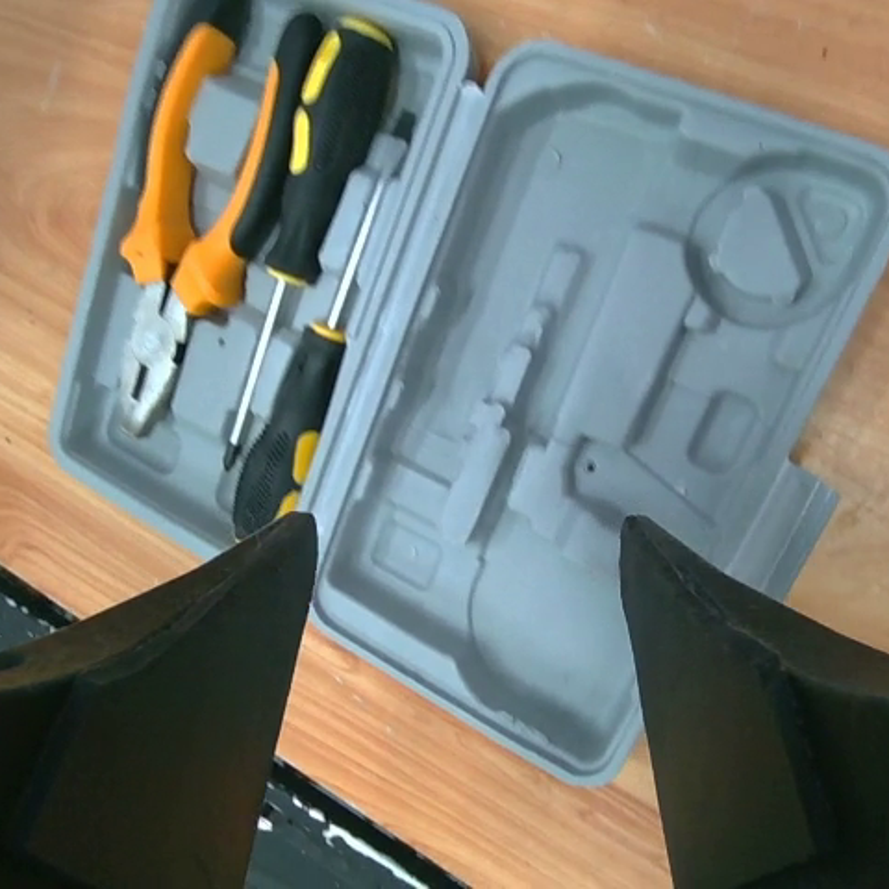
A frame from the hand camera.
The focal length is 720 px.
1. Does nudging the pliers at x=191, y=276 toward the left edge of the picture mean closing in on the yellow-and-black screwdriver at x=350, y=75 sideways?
no
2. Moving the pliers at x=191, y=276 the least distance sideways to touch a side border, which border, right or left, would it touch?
left
